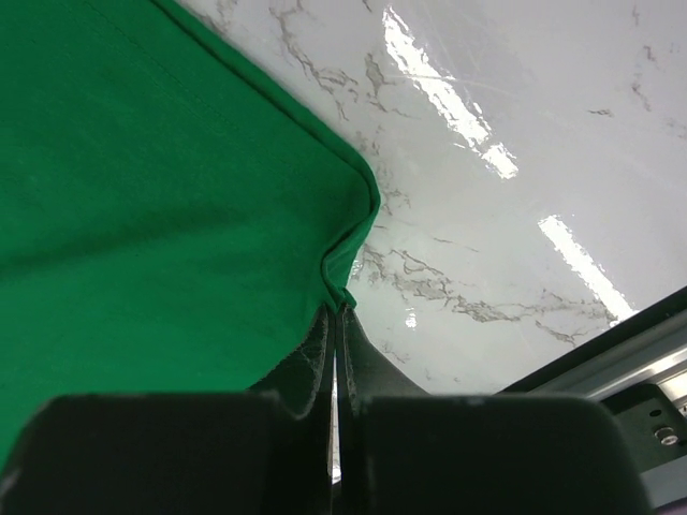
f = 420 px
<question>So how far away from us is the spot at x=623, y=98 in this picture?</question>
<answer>14.7 centimeters</answer>
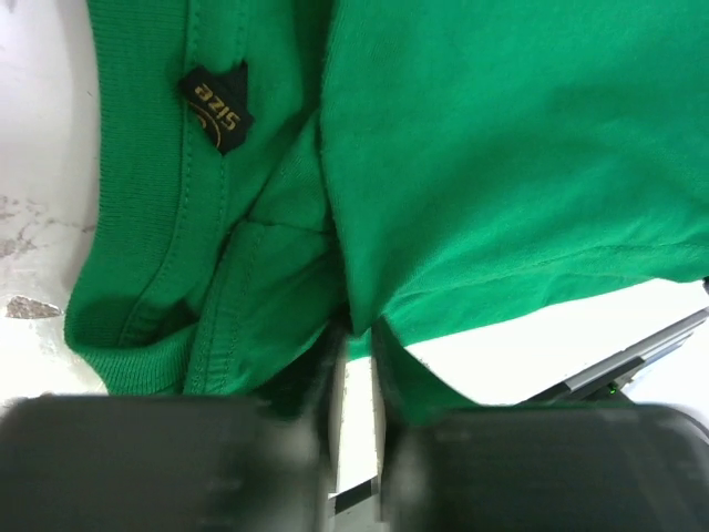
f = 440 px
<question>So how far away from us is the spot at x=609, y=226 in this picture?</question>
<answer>14.7 centimeters</answer>
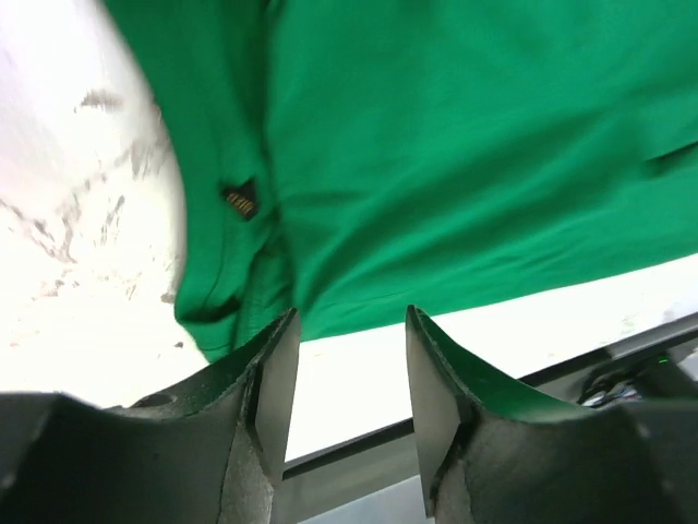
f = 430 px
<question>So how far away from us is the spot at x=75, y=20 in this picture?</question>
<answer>11.7 centimeters</answer>
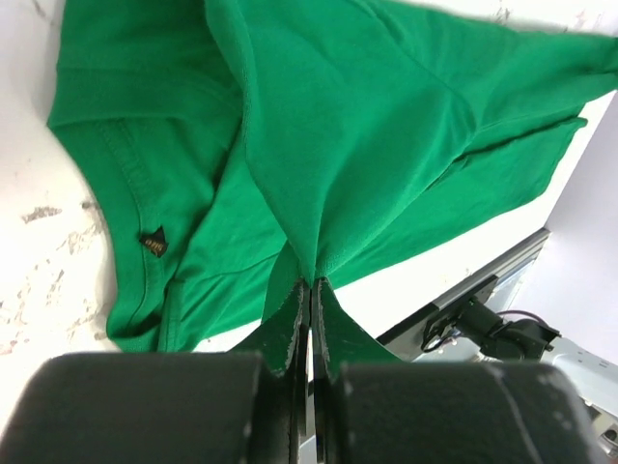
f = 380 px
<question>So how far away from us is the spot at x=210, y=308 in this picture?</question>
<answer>25.9 centimeters</answer>
